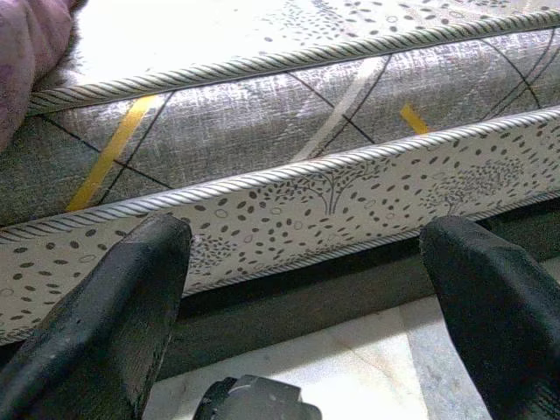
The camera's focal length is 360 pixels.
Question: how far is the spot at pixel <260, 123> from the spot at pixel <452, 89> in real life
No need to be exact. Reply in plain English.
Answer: The real-world distance between the spot at pixel <452, 89> and the spot at pixel <260, 123> is approximately 14 centimetres.

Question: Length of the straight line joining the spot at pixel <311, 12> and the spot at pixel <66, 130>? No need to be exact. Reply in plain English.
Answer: The vector from the spot at pixel <311, 12> to the spot at pixel <66, 130> has a length of 19 centimetres.

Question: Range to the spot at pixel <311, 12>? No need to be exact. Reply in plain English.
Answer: Measured from the camera, the spot at pixel <311, 12> is 26 centimetres away.

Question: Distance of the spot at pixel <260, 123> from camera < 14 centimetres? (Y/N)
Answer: N

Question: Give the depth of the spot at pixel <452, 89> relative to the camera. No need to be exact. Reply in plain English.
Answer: The estimated depth of the spot at pixel <452, 89> from the camera is 25 centimetres.

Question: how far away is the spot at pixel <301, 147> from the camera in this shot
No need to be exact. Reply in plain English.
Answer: The spot at pixel <301, 147> appears at a camera distance of 24 centimetres.

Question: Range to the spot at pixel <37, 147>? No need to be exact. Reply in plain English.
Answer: The camera depth at the spot at pixel <37, 147> is 20 centimetres.

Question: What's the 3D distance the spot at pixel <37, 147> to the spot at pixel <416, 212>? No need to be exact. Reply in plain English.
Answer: distance from the spot at pixel <37, 147> to the spot at pixel <416, 212> is roughly 30 centimetres

